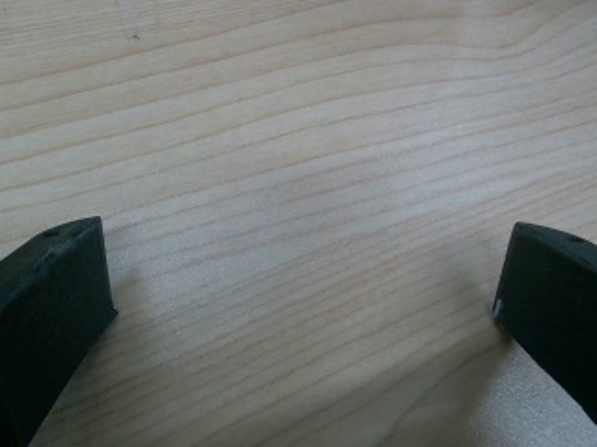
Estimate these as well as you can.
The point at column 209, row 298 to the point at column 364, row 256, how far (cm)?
4.1 cm
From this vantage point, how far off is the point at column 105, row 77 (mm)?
124 mm
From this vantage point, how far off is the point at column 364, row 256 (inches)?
4.2 in
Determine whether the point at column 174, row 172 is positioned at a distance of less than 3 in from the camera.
no
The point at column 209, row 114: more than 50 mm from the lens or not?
yes
